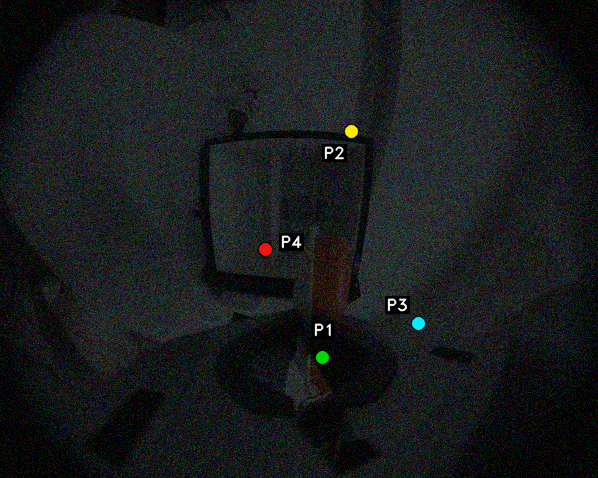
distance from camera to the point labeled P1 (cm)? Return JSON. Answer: {"value_cm": 8.6}
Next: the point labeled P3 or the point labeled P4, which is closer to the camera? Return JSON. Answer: {"value": "point labeled P4"}
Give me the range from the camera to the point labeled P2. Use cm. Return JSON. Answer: {"value_cm": 62.6}
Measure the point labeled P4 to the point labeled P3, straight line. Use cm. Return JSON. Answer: {"value_cm": 288.1}
